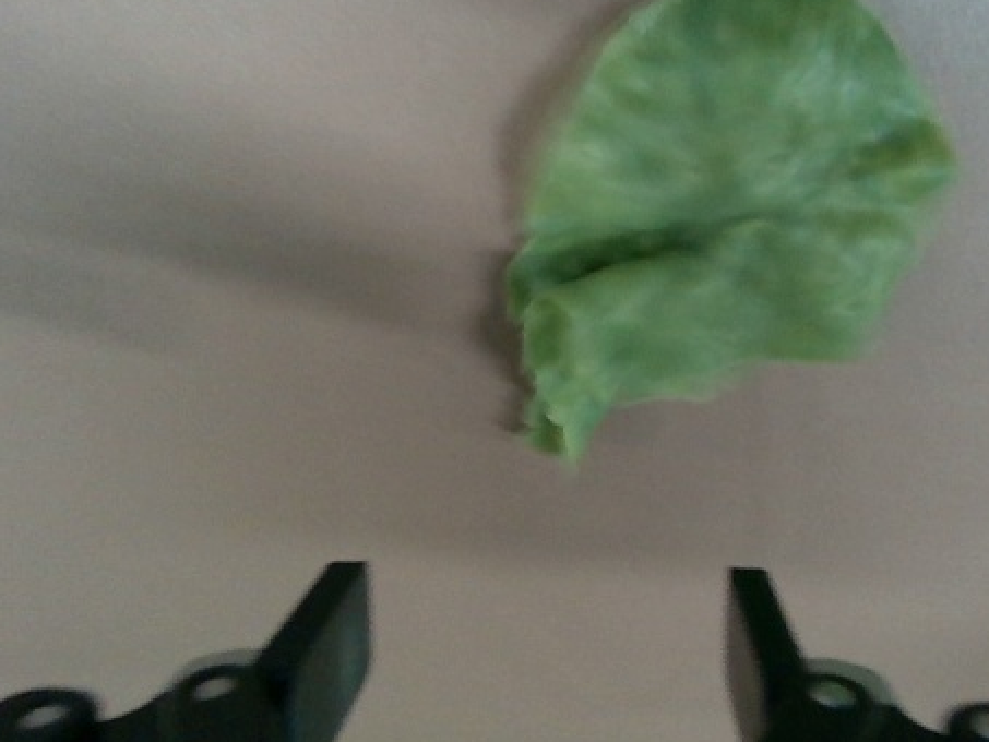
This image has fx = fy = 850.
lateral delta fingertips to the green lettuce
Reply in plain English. The lateral shift required before the jaws line up with the green lettuce is 1.8 in right.
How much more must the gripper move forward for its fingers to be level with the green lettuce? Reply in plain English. Along the gripper's pointing direction, the green lettuce lies ahead of the fingertips by 2.5 in.
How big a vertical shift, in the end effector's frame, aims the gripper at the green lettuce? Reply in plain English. In the wrist camera image, the vertical offset of the green lettuce from the gripper's pointing line is 3.6 in up.
